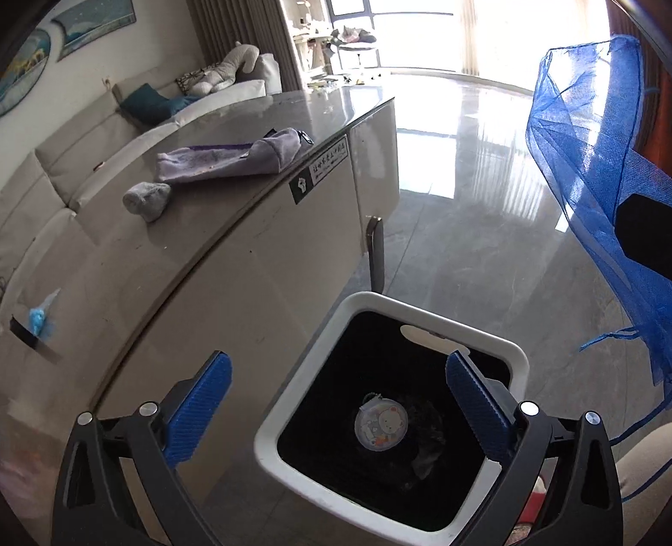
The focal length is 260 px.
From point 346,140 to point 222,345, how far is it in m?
0.277

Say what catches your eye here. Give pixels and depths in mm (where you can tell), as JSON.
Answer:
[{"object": "white-rimmed trash bin", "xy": [428, 317], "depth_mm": 251}, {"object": "round cartoon-bear badge", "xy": [381, 423], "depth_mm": 378}, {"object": "grey crumpled wad", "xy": [147, 201], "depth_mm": 211}, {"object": "blue-filled plastic baggie", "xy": [39, 315]}, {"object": "lilac pouch", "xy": [232, 156]}, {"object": "dark table leg", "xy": [375, 252], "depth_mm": 502}]

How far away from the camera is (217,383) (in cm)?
9.3

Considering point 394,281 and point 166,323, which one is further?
point 394,281

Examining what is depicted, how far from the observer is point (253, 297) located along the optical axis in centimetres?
25.0

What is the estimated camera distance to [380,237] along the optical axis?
1.633ft

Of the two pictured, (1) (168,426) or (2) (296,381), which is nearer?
(1) (168,426)

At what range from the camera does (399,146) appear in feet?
3.879

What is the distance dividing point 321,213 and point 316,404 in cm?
22.0

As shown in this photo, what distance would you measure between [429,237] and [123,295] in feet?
2.413

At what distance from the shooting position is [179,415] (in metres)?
0.063

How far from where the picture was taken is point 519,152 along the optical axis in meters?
1.051

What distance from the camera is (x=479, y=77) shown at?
2.370m

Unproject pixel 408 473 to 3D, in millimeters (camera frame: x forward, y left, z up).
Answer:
(332, -122, -333)

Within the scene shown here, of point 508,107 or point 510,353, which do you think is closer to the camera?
point 510,353

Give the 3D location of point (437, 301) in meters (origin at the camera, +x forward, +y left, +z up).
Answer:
(0.591, -0.242, -0.067)

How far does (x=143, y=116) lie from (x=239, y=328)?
199.0 cm

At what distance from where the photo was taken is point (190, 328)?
187 millimetres
